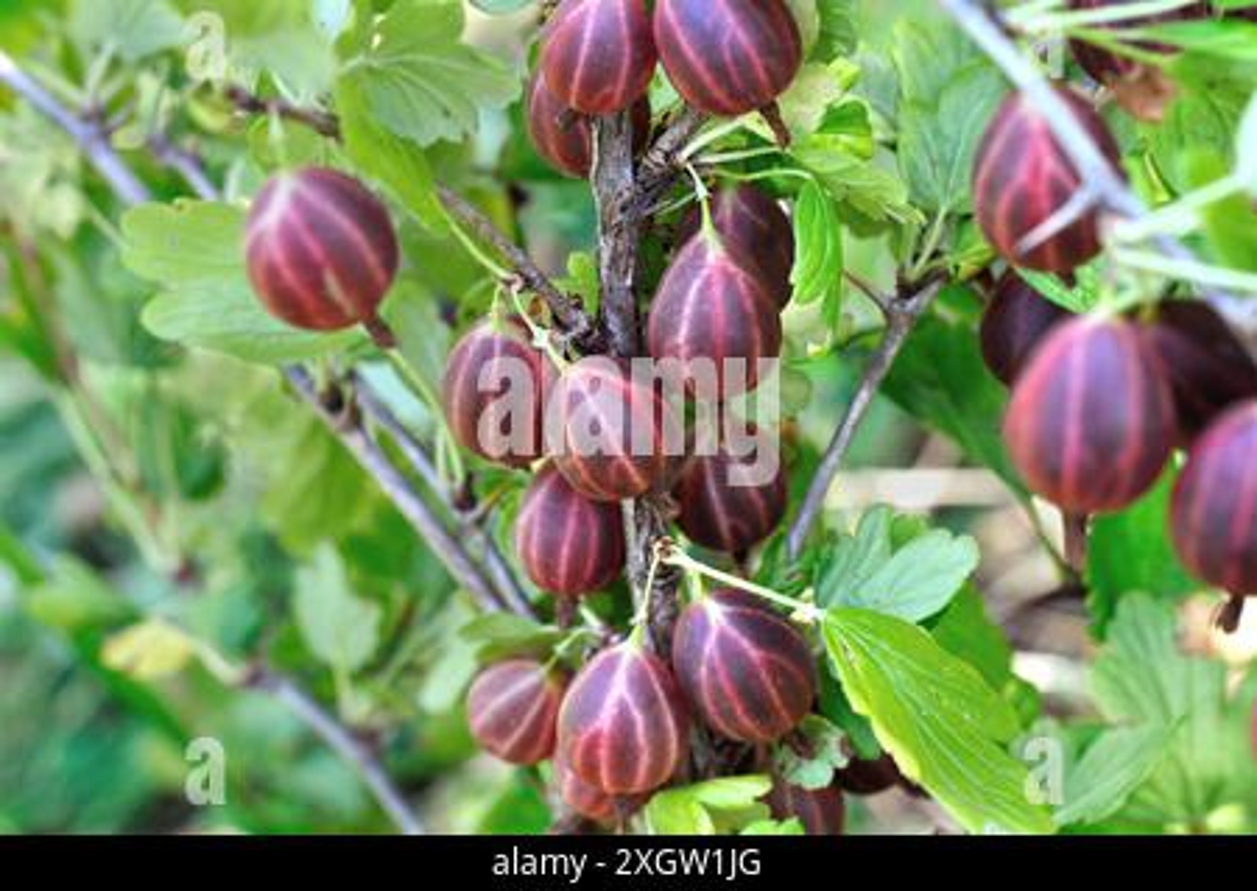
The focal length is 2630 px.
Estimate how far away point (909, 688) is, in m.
0.335
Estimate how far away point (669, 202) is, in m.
0.347
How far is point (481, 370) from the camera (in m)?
0.331
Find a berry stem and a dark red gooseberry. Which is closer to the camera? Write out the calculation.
Berry stem: pixel (736, 582), depth ~ 33.8 cm
Dark red gooseberry: pixel (1090, 417), depth ~ 26.1 cm
Comparison: 26.1 < 33.8
Closer to the camera: dark red gooseberry
